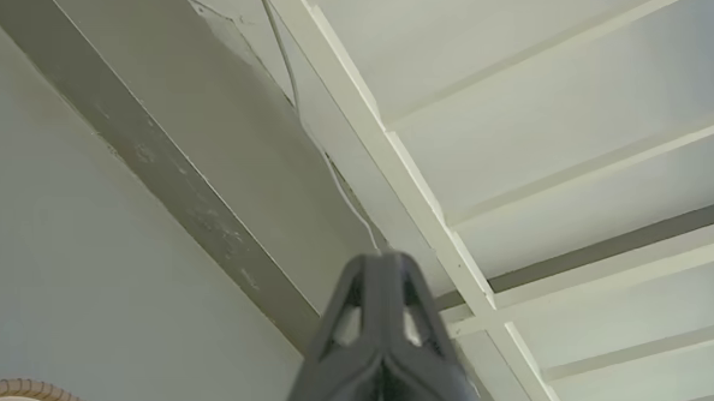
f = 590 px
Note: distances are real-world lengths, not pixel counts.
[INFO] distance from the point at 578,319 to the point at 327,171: 23.7 inches.
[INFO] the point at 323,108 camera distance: 39.9 inches.
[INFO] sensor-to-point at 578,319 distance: 46.4 inches.
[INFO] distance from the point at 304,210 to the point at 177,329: 11.7 inches.
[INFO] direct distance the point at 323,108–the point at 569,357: 28.2 inches.
